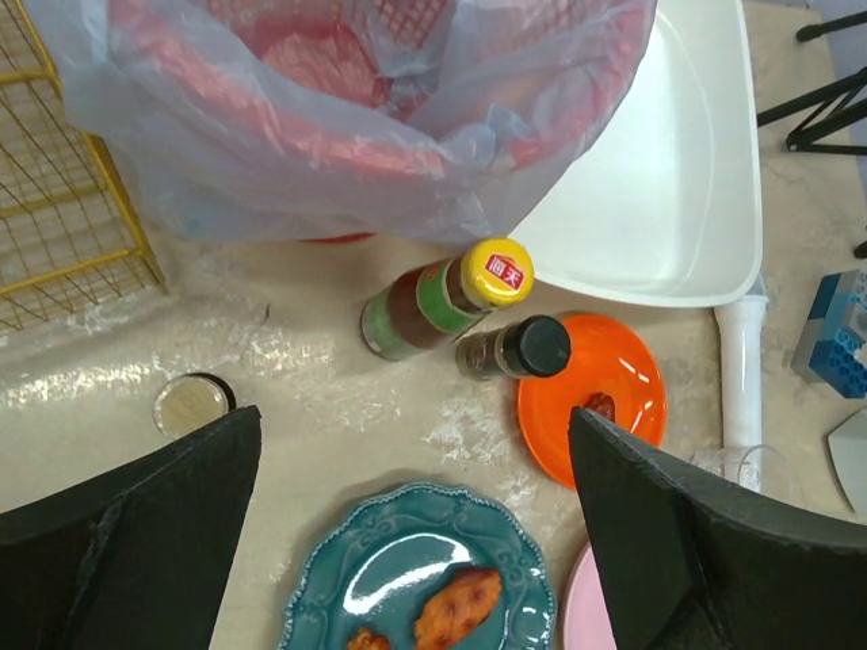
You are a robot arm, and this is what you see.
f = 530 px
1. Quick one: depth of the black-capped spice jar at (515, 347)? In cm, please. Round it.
34 centimeters
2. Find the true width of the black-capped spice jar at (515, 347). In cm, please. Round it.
4 centimeters
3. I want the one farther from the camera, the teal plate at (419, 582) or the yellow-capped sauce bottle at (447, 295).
the teal plate
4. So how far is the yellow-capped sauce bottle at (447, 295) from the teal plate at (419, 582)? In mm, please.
237 millimeters
